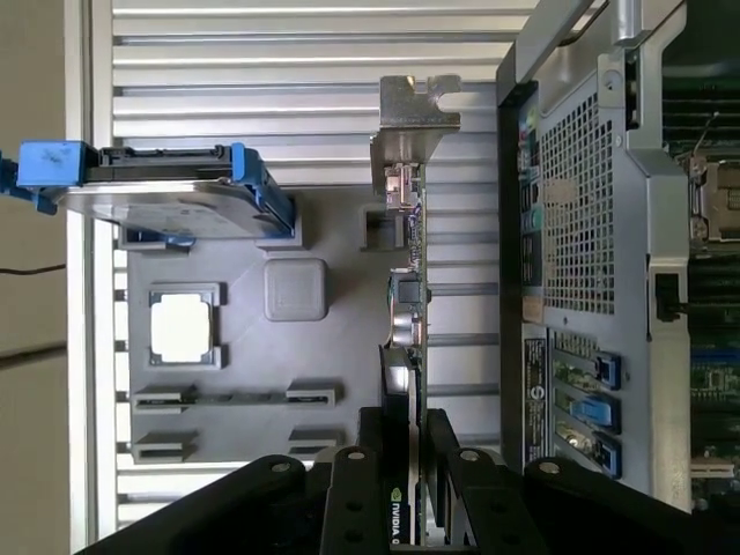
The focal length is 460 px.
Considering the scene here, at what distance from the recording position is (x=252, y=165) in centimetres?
19.5

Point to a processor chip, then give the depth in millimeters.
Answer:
[186,327], 331 millimeters

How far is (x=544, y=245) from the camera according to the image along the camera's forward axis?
0.293 meters

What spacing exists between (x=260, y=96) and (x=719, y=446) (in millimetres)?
435

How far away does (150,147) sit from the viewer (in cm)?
35.3

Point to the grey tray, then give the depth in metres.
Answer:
[232,360], 0.346 metres

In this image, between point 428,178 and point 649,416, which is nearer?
point 649,416

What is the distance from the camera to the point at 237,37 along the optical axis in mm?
354

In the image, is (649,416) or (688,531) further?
(649,416)

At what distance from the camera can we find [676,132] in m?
0.335

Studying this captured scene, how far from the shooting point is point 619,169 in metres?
0.205

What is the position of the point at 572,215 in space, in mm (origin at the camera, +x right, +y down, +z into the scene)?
(112, -37, 252)

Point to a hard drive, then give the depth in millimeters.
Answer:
(163, 191), 202 millimeters

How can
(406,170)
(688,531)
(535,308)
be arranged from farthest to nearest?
(535,308) > (406,170) > (688,531)

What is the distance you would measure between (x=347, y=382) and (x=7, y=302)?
1.212m

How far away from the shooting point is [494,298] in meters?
0.354

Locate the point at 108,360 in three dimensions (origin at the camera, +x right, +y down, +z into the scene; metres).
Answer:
(-0.204, 0.060, 0.351)

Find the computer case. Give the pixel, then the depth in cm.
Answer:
(578, 174), 24.5 cm

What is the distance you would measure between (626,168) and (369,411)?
0.503ft

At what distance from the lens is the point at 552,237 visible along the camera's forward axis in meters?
0.281

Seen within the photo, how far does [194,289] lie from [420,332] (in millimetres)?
226
